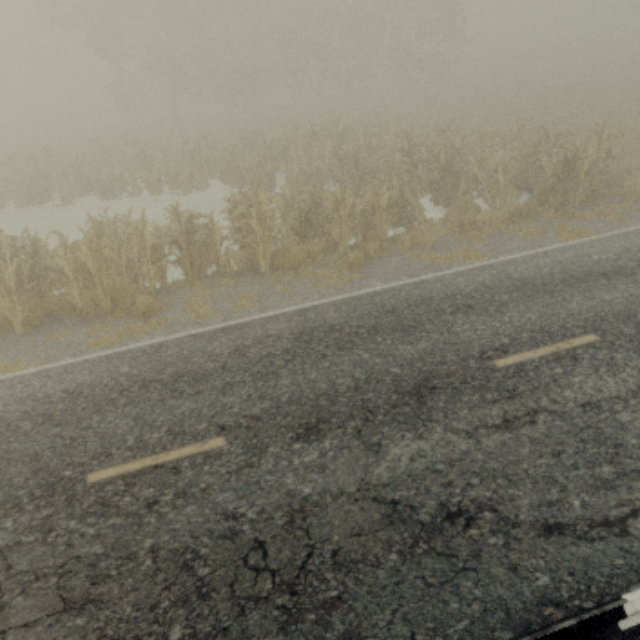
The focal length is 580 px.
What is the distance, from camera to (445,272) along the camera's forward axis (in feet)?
40.8

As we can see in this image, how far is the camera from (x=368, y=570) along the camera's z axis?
5.60 metres

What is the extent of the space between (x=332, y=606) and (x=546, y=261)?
9.24m

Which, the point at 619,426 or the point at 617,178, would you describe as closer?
the point at 619,426

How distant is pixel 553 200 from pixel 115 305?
11.4m

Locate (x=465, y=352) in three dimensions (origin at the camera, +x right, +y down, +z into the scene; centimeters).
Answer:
(210, 50, 916)

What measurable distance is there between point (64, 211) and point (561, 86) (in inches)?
1227

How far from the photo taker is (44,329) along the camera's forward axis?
1138 cm

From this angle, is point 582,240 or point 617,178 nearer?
point 582,240

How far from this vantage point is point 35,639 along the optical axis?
15.9 ft

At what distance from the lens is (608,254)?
12603 mm

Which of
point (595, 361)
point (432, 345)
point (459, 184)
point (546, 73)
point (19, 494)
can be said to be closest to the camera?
point (19, 494)

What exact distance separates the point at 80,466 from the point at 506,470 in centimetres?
507

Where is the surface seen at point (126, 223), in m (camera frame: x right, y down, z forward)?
(-5.41, -2.66, 15.47)

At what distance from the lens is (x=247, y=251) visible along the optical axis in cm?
1403

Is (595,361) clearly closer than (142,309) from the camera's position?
Yes

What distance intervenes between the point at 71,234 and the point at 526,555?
63.5 feet

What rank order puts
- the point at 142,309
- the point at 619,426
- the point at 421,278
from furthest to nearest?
1. the point at 421,278
2. the point at 142,309
3. the point at 619,426

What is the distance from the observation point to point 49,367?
9.56 m

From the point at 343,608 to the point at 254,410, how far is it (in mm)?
3230
